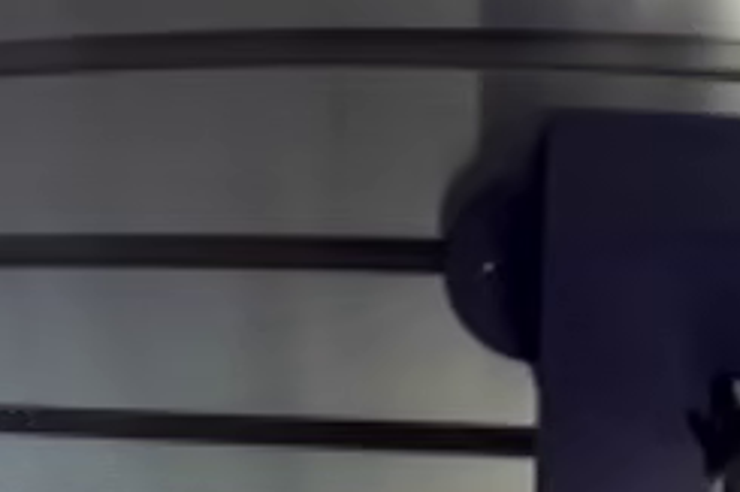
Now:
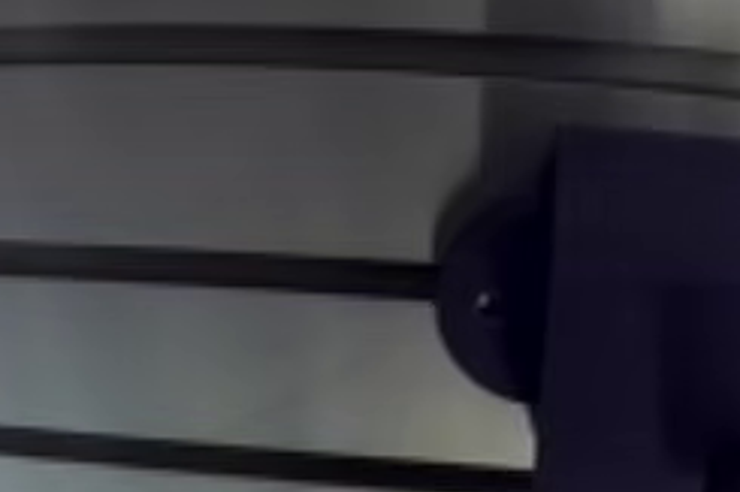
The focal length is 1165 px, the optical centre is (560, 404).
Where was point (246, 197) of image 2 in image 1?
[260, 186]
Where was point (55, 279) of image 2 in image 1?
[85, 268]
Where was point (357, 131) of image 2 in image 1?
[360, 121]
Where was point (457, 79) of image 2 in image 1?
[455, 72]
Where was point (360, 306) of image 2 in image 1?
[369, 282]
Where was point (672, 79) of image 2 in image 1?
[645, 63]
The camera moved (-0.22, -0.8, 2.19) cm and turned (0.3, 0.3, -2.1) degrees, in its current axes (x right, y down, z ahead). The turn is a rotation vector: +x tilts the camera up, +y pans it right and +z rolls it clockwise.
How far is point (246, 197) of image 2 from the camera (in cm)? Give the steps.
Match in image 1: (260, 186)
Lens distortion: too large to triangulate
Depth ≈ 23.3 cm
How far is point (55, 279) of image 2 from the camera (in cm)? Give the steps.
Match in image 1: (85, 268)
Lens distortion: too large to triangulate
Depth ≈ 24.5 cm
